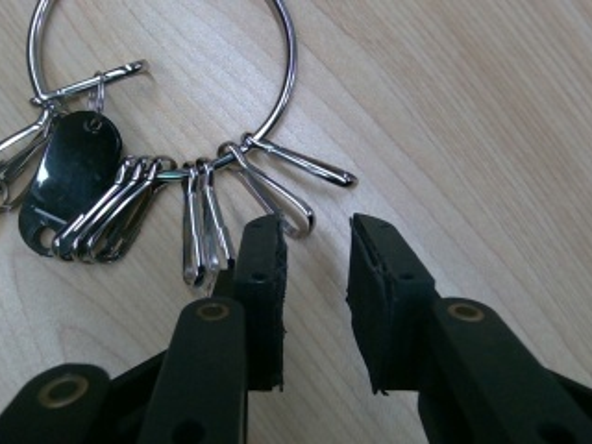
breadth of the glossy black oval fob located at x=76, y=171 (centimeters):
2.0
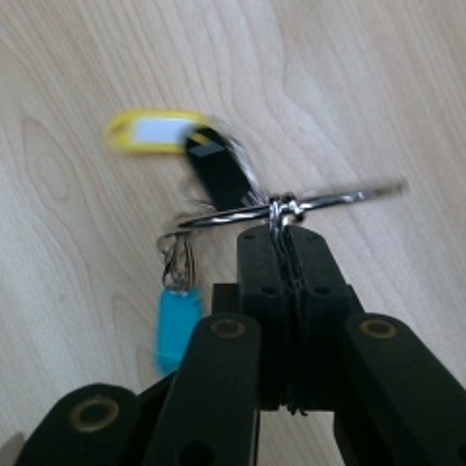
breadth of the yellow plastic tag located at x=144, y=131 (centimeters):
1.9
